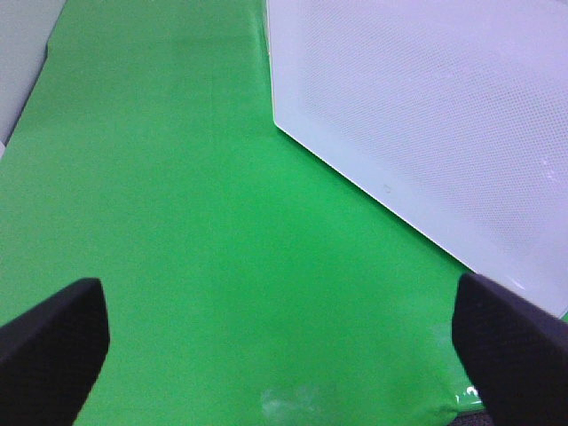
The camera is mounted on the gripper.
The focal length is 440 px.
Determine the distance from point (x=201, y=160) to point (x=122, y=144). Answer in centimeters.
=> approx. 10.7 centimetres
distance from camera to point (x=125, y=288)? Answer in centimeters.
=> approx. 41.9 centimetres
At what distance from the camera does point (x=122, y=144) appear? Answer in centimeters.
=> approx. 54.9 centimetres
